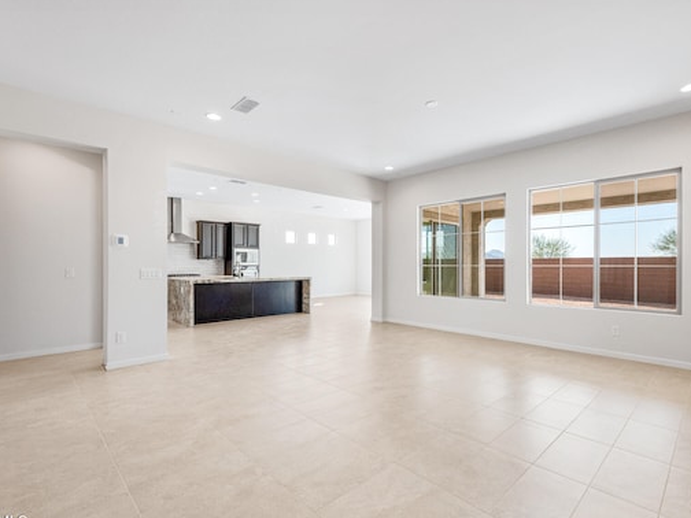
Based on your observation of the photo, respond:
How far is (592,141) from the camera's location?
4.68m

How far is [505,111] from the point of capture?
4062 mm

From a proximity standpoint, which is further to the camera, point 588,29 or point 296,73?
point 296,73

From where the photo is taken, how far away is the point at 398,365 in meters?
4.34

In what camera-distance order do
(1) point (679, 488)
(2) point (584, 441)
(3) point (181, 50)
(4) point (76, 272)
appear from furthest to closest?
(4) point (76, 272) > (3) point (181, 50) > (2) point (584, 441) > (1) point (679, 488)

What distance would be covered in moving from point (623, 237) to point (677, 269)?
703 millimetres

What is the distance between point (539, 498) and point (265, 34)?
3.50 meters

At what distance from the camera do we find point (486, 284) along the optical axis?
6074 mm

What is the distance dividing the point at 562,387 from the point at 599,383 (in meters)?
0.46

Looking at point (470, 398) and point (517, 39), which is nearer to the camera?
point (517, 39)

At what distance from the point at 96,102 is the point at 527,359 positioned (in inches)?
226

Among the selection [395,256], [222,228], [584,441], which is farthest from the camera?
[222,228]

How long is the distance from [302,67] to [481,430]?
3.32 m

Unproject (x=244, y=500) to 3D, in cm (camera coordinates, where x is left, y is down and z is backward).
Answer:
(51, 124, -190)

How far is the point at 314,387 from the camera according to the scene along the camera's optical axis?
363cm

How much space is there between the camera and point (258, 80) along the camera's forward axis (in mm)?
3567

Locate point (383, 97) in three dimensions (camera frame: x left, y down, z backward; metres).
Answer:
(-0.41, -1.67, -3.82)

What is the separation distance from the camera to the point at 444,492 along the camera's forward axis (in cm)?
189

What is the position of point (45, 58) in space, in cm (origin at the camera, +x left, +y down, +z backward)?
(251, -169, -332)

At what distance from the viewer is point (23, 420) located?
9.94 ft

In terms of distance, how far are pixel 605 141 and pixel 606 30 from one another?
2458 millimetres

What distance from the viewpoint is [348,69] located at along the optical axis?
329 centimetres
